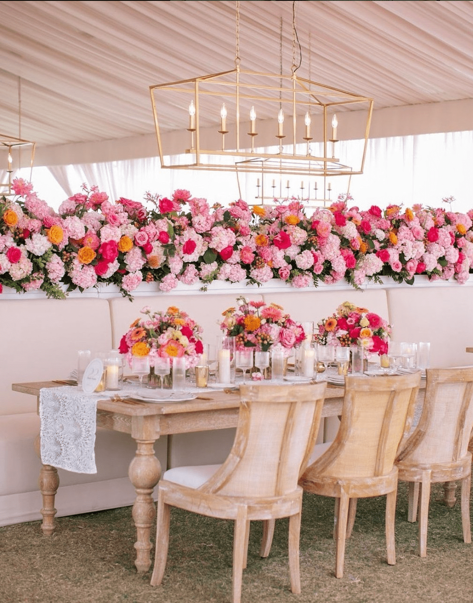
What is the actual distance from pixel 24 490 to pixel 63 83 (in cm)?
770

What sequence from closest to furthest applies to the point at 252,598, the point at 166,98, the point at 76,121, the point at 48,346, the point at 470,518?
the point at 252,598, the point at 470,518, the point at 48,346, the point at 166,98, the point at 76,121

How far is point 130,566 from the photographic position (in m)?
3.40

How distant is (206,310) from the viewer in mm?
5340

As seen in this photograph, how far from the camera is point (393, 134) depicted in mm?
10289

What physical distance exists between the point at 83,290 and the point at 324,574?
236 centimetres

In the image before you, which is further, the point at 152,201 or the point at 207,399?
the point at 152,201

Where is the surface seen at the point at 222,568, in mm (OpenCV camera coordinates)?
(-58, 1099, 3408)

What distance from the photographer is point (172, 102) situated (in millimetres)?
11039

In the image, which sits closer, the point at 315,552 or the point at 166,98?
the point at 315,552

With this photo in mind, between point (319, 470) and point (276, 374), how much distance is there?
66 centimetres

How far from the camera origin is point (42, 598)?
10.1 feet

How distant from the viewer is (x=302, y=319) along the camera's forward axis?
19.1 ft

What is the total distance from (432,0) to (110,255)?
3.40m

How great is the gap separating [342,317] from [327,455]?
110 centimetres

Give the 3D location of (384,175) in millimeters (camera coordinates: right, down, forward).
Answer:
(1912, -1632, 10688)

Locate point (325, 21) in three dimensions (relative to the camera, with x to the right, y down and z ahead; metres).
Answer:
(0.77, -2.42, 7.16)

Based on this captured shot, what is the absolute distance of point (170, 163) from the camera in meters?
13.3

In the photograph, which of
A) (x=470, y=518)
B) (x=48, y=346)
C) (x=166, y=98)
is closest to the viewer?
(x=470, y=518)

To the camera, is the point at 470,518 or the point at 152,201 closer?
the point at 470,518

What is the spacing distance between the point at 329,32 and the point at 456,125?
9.33ft

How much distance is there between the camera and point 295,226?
5.75m

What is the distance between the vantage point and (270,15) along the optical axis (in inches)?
285
